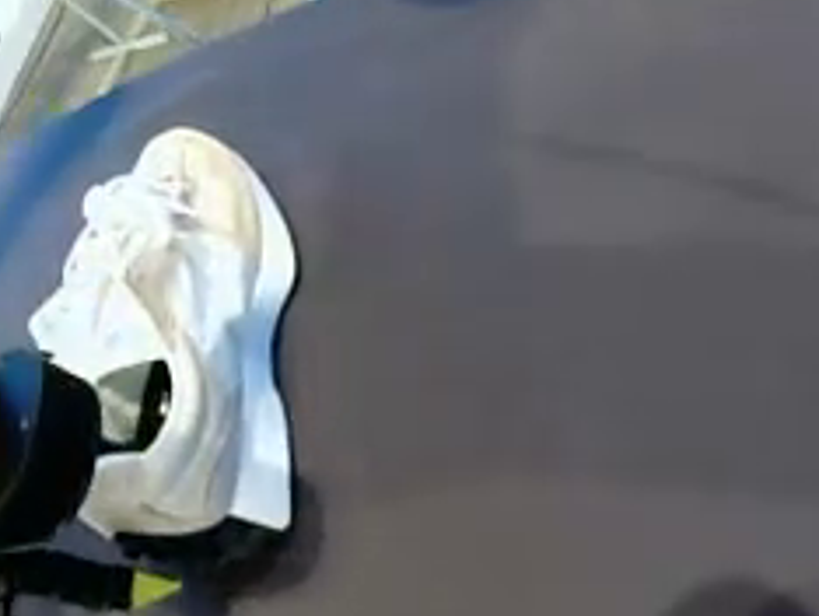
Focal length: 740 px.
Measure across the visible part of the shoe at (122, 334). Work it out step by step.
Actual size ≈ 13.7 cm
Edge pixels: (33, 334), (274, 334)
Size in the image = 274 - 33 = 241 px
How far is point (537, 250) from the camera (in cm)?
36.0
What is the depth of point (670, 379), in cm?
30.1
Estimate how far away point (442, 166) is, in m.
0.41
